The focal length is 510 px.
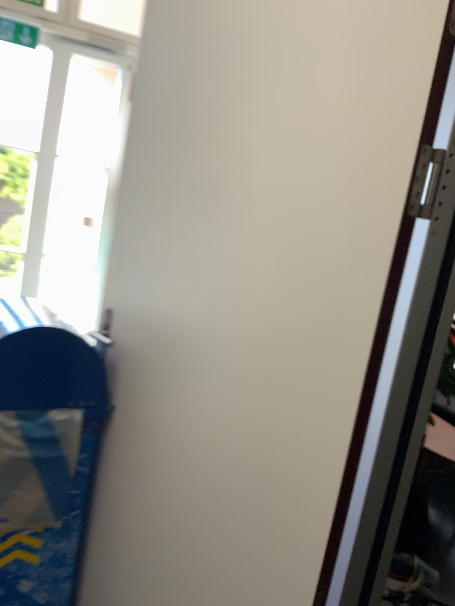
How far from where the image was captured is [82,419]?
1.45 metres

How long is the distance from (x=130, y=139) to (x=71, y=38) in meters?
2.92

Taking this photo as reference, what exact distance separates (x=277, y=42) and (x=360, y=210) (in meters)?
0.44

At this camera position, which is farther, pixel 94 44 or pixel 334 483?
pixel 94 44

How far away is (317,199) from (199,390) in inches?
20.6

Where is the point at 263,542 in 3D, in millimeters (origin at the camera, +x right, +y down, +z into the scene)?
(70, 491, 1045)

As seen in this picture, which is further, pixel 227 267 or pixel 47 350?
pixel 47 350

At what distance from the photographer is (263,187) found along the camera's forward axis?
3.57ft

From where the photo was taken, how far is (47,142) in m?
3.94

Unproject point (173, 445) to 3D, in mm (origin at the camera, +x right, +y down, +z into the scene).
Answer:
(-138, 357, 1272)

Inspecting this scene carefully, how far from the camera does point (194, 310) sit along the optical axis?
1.23 metres

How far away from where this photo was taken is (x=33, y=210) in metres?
3.97

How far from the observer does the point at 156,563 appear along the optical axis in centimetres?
130

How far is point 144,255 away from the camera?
4.59 ft

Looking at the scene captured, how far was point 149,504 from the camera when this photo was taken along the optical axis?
4.38 ft

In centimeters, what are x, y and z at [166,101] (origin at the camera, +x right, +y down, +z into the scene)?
(-17, -53, 135)

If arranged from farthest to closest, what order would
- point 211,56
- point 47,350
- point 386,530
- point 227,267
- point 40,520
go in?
point 40,520 → point 47,350 → point 211,56 → point 227,267 → point 386,530

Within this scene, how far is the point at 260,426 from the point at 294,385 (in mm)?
125

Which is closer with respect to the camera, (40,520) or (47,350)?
(47,350)

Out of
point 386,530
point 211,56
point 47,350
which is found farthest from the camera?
point 47,350

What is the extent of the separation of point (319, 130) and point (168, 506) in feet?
3.11

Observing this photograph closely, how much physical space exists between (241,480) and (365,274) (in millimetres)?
518

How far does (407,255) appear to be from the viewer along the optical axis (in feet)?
2.99
